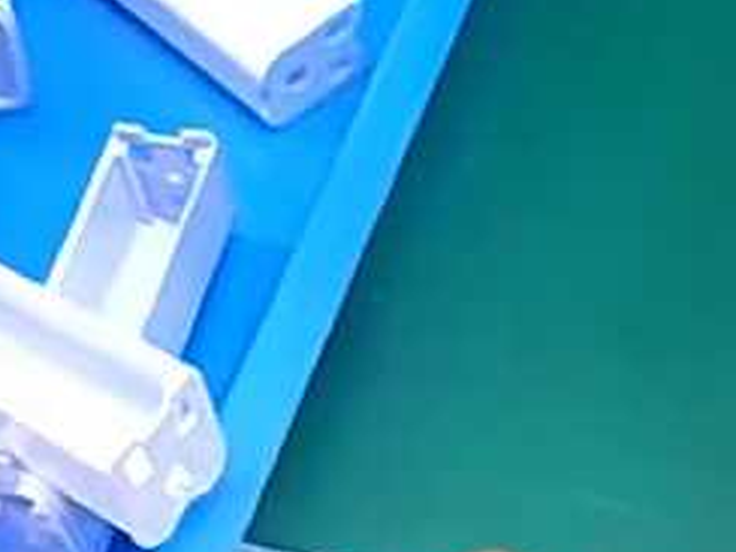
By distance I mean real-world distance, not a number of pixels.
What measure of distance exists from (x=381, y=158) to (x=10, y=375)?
103mm

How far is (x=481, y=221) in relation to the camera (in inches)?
16.92

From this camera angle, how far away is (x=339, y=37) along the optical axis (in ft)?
1.415

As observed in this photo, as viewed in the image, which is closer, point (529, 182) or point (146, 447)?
point (146, 447)

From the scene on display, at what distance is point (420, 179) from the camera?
0.441 meters

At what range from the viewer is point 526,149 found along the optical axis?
1.451 feet

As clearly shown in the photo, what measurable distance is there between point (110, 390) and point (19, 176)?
13.8 cm

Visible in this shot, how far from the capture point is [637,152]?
433mm

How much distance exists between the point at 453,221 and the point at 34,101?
11.2cm

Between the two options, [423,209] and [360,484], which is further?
[423,209]

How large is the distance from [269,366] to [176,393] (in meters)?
0.049

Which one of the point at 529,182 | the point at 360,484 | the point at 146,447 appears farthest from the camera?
the point at 529,182

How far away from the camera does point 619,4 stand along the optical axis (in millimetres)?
469

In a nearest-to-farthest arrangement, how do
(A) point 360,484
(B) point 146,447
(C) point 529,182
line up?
1. (B) point 146,447
2. (A) point 360,484
3. (C) point 529,182

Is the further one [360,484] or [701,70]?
[701,70]

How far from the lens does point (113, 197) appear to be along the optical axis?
1.299 ft

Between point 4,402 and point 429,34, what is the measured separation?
141mm

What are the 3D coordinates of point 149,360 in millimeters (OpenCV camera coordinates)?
(-39, 15, 311)

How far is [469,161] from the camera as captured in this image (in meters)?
0.443

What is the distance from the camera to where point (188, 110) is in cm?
44.6

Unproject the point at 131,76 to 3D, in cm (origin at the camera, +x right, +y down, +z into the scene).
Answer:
(-6.1, -5.2, 44.9)

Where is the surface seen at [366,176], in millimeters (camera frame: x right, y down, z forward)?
(0, -22, 387)

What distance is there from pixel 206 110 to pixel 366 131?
2.49 inches
